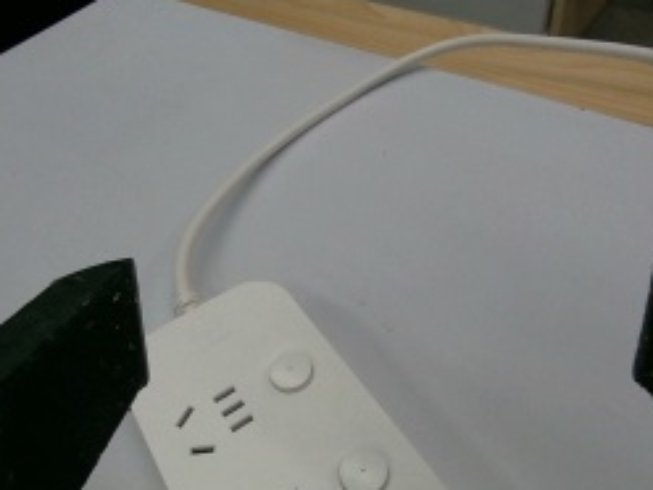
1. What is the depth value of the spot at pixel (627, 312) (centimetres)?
Approx. 22.4 centimetres.
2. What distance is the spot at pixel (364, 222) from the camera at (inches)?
Approx. 11.0 inches.
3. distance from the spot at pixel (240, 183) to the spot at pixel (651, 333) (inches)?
Approx. 9.6 inches.
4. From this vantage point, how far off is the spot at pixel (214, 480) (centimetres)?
Approx. 16.9 centimetres.
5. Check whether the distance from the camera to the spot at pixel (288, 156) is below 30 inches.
Yes.
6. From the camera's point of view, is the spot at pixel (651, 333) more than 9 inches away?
No.
